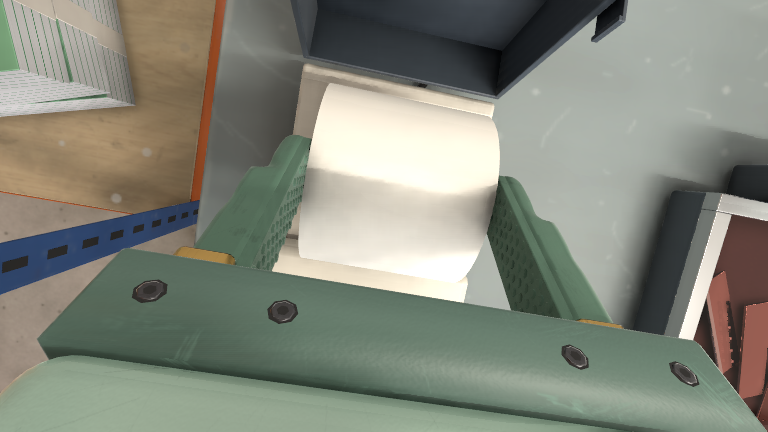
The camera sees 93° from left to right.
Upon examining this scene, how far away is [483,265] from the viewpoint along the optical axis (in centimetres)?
34.4

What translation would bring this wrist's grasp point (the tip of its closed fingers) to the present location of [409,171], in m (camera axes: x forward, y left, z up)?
(-0.011, -0.003, 0.001)

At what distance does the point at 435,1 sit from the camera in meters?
0.207

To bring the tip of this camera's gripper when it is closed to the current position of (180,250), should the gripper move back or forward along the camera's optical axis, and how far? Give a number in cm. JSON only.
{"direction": "back", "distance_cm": 7.4}

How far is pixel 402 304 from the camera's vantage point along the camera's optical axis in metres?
0.065

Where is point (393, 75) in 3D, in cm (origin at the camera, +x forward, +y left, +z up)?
(23.8, -0.6, 9.1)

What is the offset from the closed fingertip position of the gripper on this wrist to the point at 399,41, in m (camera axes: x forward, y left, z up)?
(0.086, -0.003, 0.098)

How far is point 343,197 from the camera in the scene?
140 millimetres

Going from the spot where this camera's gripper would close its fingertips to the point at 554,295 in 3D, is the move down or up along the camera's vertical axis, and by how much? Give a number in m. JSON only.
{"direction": "down", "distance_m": 0.037}

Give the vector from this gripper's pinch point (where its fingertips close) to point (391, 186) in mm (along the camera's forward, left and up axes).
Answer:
(-11, 4, -5)

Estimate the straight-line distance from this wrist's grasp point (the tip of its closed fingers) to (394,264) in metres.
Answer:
0.038

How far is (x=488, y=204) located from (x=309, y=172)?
2.77 inches

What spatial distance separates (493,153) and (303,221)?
0.081 m

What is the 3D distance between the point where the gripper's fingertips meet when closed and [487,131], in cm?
4.1

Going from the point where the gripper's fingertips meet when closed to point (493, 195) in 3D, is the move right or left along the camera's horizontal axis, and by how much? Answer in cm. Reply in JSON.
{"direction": "right", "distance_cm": 3.6}

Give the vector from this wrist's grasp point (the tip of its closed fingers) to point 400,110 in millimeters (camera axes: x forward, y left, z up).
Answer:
(0, 0, 28)

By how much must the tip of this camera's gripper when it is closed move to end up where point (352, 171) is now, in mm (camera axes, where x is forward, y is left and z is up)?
(-13, 19, 1)

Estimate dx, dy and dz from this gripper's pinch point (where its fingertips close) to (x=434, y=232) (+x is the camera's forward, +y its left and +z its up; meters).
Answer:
(-0.005, -0.013, -0.023)

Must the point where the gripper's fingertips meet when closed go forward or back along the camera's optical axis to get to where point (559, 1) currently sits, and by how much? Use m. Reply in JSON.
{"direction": "forward", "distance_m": 0.026}

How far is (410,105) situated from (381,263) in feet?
0.228
